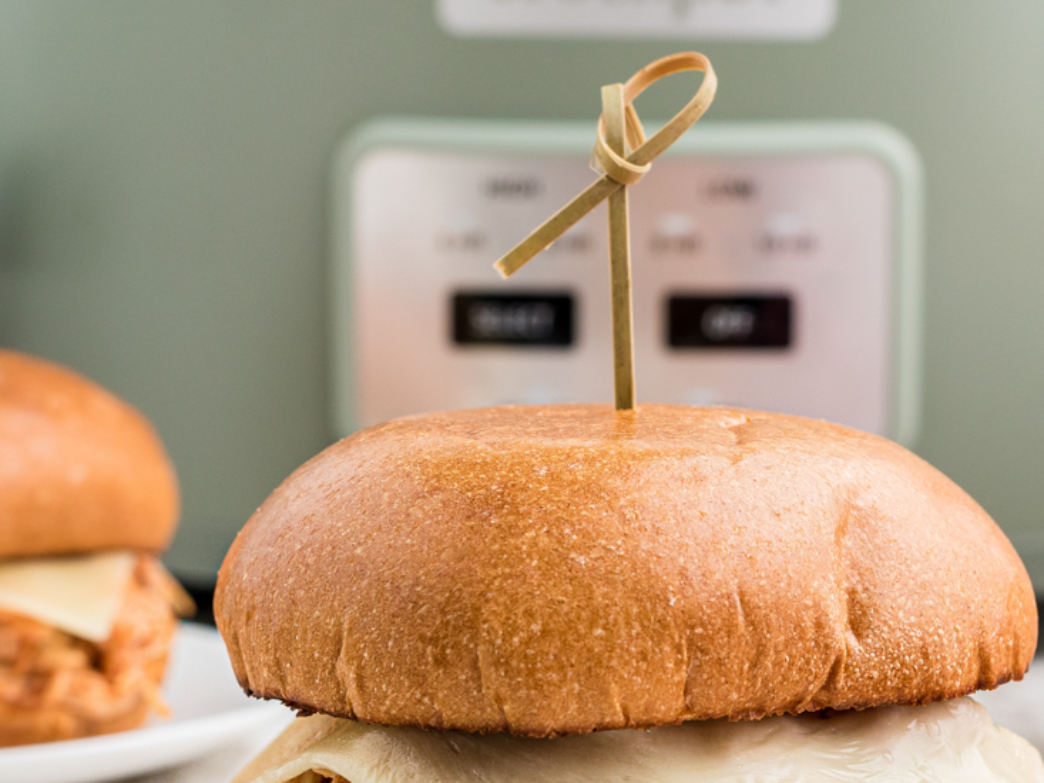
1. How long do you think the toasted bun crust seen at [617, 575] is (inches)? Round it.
5 in
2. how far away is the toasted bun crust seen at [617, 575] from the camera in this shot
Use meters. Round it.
0.38 m
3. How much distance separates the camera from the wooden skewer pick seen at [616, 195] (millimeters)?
430 mm
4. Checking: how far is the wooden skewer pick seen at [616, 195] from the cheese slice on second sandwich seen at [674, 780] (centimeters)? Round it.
10 cm
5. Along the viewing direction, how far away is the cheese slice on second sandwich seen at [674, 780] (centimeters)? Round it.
39 cm
